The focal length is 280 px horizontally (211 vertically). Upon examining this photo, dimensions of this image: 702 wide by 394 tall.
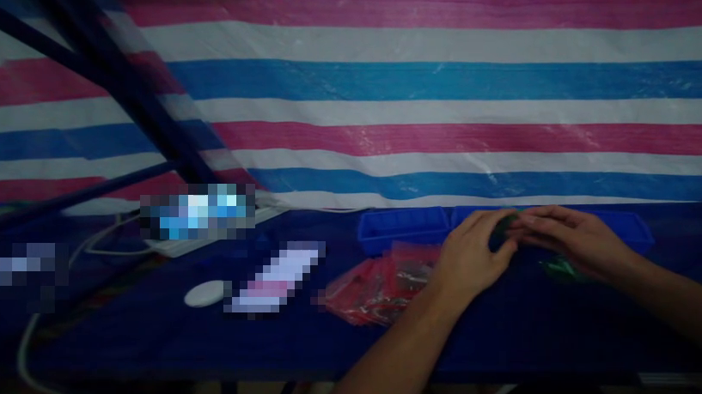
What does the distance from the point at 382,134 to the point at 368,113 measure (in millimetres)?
55

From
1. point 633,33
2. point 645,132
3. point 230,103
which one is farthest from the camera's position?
point 230,103

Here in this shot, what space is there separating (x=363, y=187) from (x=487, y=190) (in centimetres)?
28.2

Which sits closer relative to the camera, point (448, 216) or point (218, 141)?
point (448, 216)

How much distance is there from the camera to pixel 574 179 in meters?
0.505

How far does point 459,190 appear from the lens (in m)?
0.589

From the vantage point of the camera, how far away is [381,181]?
0.633 m

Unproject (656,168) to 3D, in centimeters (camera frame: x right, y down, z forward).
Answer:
(61.9, -8.6, 41.9)

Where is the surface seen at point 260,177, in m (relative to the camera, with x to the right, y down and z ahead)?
(-0.198, -0.060, 0.779)

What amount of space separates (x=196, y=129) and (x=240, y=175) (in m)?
0.135

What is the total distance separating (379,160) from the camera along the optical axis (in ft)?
1.957

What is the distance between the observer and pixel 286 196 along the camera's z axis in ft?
2.534

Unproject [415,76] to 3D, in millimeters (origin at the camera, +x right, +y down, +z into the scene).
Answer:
(110, -280, 497)

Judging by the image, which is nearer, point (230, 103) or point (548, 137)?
point (548, 137)

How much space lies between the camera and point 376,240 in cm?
44.7

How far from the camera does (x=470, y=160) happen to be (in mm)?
547

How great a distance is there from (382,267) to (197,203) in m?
0.390

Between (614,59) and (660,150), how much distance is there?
0.253 metres

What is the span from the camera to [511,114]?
1.580ft

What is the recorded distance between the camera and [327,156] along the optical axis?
644mm

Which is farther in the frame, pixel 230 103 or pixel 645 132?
pixel 230 103

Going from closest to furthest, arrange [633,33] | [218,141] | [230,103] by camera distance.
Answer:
1. [633,33]
2. [230,103]
3. [218,141]

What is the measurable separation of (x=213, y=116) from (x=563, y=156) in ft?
2.303
